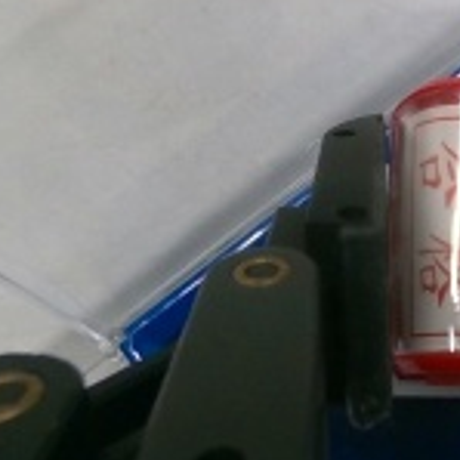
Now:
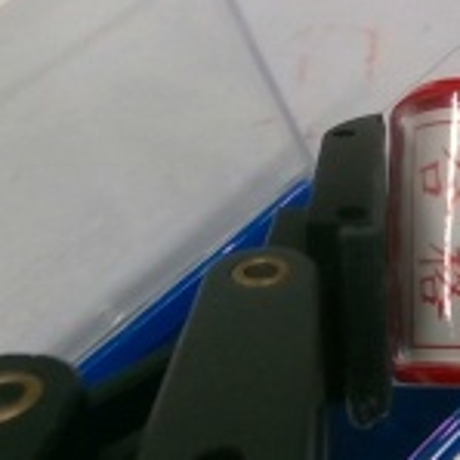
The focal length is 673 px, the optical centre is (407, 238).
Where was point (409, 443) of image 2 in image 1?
out of view
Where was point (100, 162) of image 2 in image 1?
out of view
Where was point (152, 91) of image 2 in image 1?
out of view
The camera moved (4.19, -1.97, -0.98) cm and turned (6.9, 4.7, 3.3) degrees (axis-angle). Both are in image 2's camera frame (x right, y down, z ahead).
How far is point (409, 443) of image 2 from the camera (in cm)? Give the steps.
Same point in image 1: out of view, so can't triangulate
Depth ~ 16.9 cm
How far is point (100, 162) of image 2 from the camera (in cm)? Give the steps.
Same point in image 1: out of view, so can't triangulate
Depth ~ 20.7 cm
